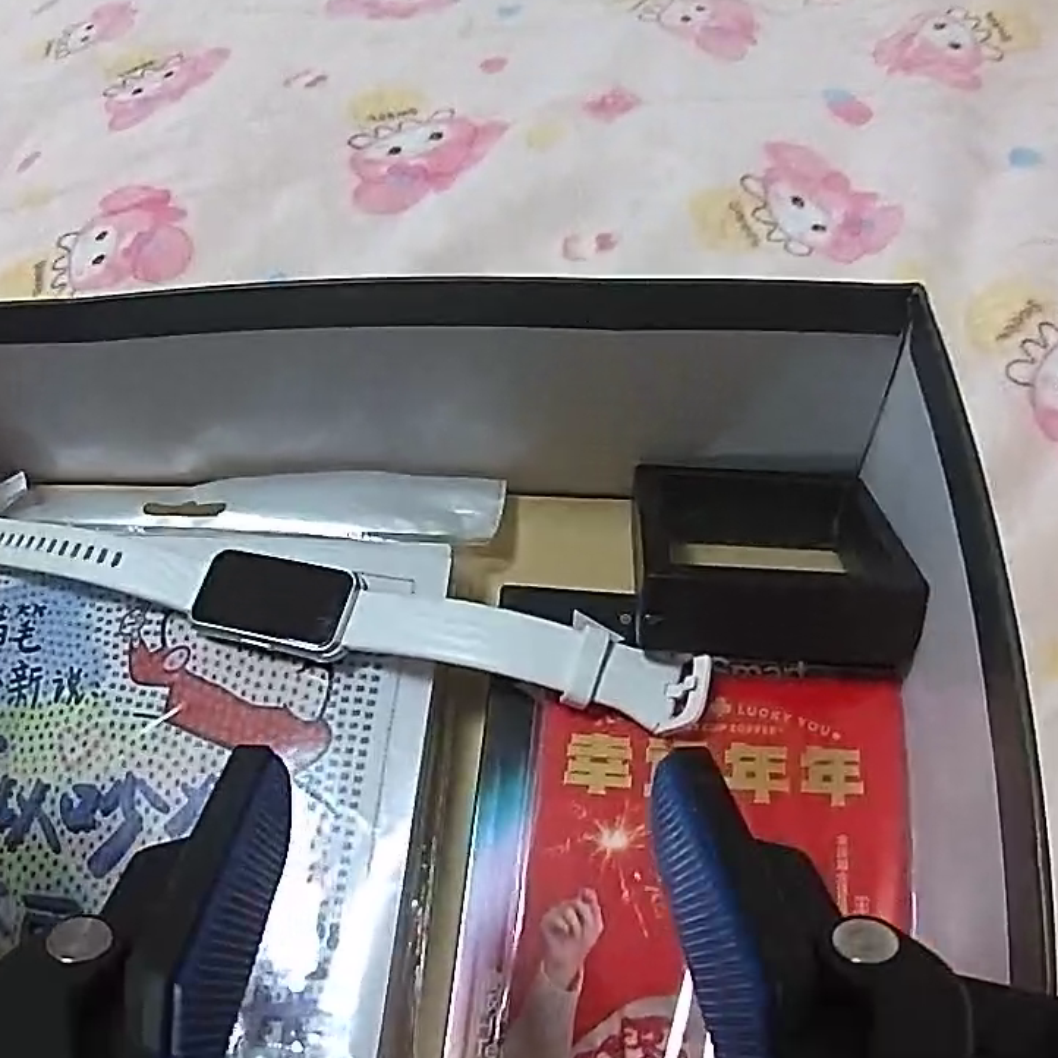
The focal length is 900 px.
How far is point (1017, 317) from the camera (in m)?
0.290
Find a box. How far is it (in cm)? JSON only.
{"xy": [550, 386], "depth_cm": 23.1}
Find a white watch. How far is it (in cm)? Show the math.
Location: (314, 611)
Endpoints: (314, 660), (334, 567)
Size in pixels = √((334 - 314)² + (660 - 567)²) = 95 px
Actual size ≈ 2.4 cm
Depth = focal length · actual size / size in pixels = 900 · 2.4 / 95 = 22.7 cm
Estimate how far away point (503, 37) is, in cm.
46.7
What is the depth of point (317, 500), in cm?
26.4
